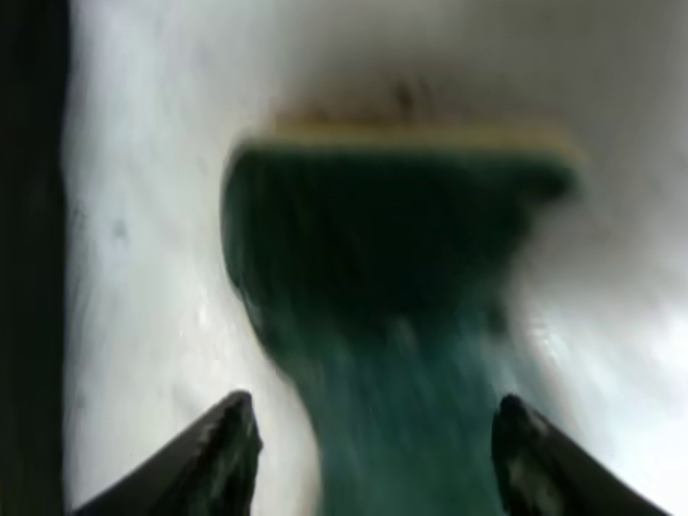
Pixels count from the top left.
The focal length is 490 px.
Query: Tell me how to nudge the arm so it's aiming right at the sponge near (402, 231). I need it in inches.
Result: right: 0 in and up: 1 in
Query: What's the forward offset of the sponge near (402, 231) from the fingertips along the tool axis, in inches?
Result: about 1 in
